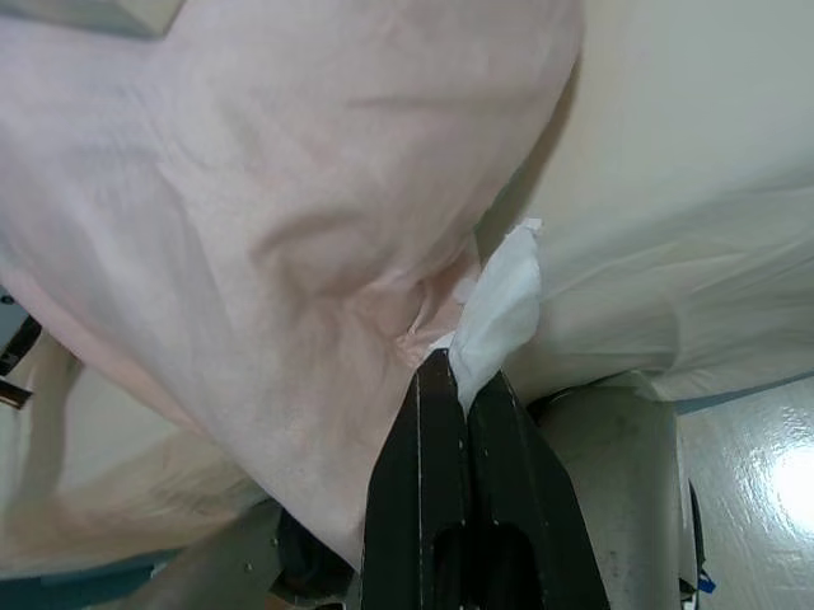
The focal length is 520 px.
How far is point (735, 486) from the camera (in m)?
0.66
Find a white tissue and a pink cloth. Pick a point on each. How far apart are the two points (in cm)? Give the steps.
White tissue: pixel (501, 311), depth ≈ 8.5 cm
Pink cloth: pixel (230, 231), depth ≈ 13.9 cm
Offset in the image plane ≈ 6.6 cm
Depth offset = 13.9 - 8.5 = 5.4 cm
Total distance = √(offset in the image plane² + depth offset²) = √(6.6² + 5.4²) = 8.5 cm
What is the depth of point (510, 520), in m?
0.07
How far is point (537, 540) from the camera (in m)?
0.07
